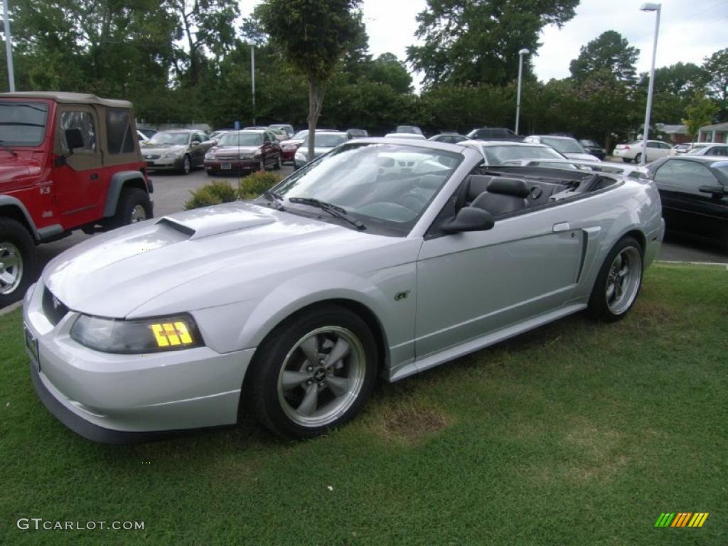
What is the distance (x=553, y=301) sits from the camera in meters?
4.09

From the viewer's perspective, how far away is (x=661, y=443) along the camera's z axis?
9.86ft

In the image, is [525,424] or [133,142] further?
[133,142]

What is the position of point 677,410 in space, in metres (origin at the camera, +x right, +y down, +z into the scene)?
(1.81, 0.79, 3.34)

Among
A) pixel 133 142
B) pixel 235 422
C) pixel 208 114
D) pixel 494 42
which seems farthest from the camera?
pixel 494 42

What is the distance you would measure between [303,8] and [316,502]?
8550 mm

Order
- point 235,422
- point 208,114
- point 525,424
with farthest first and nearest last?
point 208,114, point 525,424, point 235,422

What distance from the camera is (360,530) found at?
2.36m

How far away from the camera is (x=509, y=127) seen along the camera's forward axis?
39188mm

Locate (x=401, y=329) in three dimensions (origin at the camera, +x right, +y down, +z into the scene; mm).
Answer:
(203, 307, 3143)

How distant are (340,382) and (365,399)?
19cm

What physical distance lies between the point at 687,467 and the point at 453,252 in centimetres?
158

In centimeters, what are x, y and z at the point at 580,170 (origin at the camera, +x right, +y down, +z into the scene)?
(194, -92, 520)

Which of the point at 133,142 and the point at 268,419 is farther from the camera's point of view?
the point at 133,142

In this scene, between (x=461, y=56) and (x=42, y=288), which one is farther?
(x=461, y=56)

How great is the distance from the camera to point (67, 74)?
3672cm

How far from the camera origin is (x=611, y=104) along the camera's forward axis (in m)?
36.9

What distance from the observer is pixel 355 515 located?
2.43m

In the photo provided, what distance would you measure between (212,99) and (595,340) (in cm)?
4048

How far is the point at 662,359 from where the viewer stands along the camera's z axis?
4070 mm

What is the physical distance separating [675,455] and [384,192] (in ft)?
7.06

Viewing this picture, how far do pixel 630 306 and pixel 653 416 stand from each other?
187 centimetres

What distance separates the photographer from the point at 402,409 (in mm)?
3291
